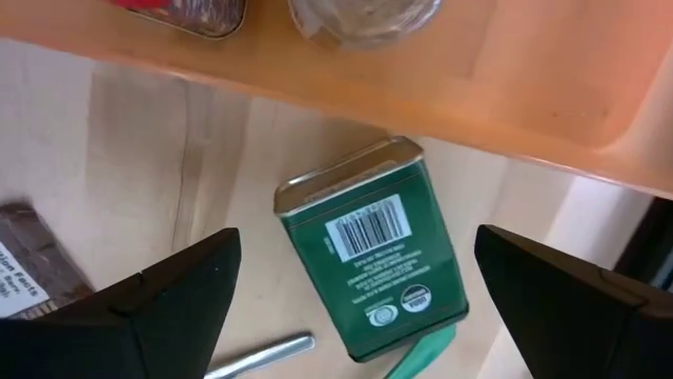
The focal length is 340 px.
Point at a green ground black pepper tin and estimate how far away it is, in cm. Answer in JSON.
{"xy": [355, 210], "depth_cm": 12.6}
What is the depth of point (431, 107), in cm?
15.0
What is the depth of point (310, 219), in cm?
12.4
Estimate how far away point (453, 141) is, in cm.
15.7
